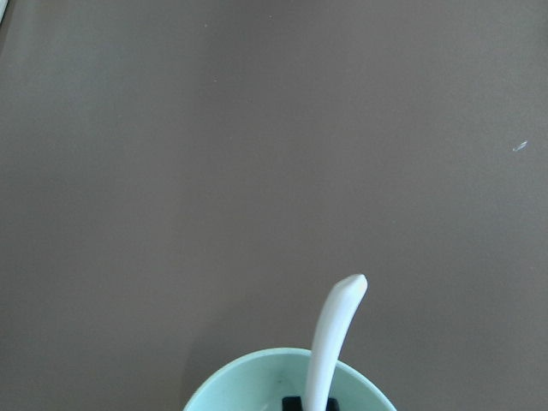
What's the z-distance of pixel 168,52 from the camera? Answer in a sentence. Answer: Measured from the camera, pixel 168,52 is 36.1 cm away.
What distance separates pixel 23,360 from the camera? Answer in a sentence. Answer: The camera sees pixel 23,360 at a depth of 31.3 cm.
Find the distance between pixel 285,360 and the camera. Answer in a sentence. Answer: Judging by eye, pixel 285,360 is 22.7 cm from the camera.
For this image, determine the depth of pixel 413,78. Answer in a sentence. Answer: Pixel 413,78 has a depth from the camera of 29.7 cm.
